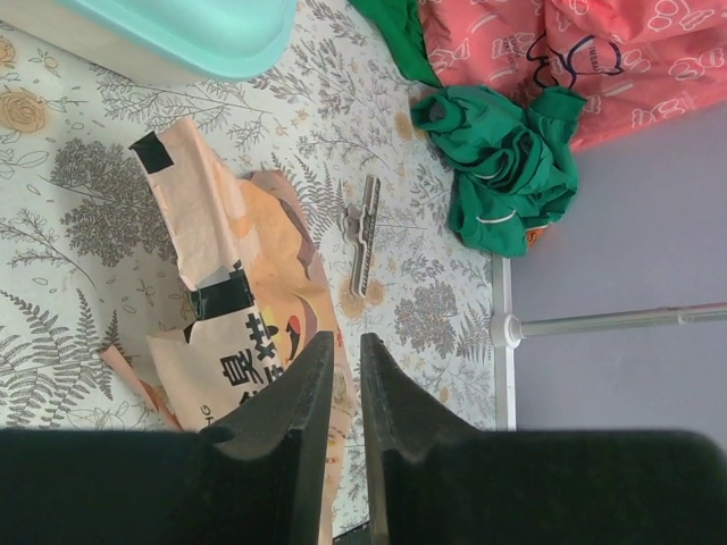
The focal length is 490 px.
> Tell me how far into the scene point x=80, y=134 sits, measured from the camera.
Estimated at 33.5cm.
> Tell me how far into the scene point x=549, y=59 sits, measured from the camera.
Estimated at 72.1cm.
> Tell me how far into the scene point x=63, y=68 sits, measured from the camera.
Estimated at 33.3cm.
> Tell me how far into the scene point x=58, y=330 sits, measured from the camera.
Estimated at 30.8cm.
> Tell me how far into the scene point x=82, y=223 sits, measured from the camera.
Estimated at 32.8cm.
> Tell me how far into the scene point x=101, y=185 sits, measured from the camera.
Estimated at 34.2cm.
